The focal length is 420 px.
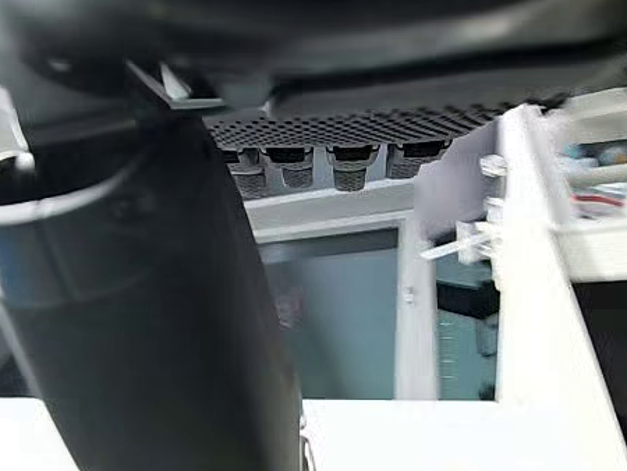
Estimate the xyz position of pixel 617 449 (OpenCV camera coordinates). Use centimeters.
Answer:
(27.6, 19.4, 36.8)

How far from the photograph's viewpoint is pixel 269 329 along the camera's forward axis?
67mm

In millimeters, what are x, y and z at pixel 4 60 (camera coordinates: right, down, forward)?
(-33, -19, 46)

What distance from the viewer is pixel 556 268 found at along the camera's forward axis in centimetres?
55.2

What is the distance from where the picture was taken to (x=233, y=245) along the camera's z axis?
0.06 m

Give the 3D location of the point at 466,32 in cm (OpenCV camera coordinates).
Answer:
(1.7, -2.2, 4.9)

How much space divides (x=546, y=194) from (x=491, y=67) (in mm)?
788

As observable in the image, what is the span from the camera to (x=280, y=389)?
0.220 ft

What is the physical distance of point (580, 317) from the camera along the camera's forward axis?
0.49 meters

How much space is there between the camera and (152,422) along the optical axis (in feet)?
0.18

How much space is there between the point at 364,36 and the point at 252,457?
58 mm

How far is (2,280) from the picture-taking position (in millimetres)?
47

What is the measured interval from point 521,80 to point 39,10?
57 millimetres

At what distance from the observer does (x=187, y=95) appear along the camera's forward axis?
0.06 meters

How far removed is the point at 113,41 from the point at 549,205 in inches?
30.85

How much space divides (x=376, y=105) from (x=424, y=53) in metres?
0.01

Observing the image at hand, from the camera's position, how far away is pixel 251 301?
0.06 meters
